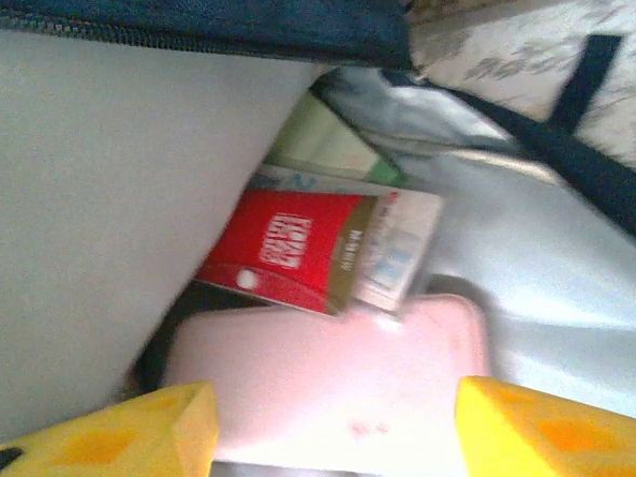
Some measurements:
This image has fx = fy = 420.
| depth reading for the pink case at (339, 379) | 237 millimetres. |
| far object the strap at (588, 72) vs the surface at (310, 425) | The strap at (588, 72). |
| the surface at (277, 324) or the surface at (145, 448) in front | The surface at (145, 448). |
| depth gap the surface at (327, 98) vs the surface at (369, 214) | 66 millimetres. |
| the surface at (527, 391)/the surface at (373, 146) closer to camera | The surface at (527, 391). |
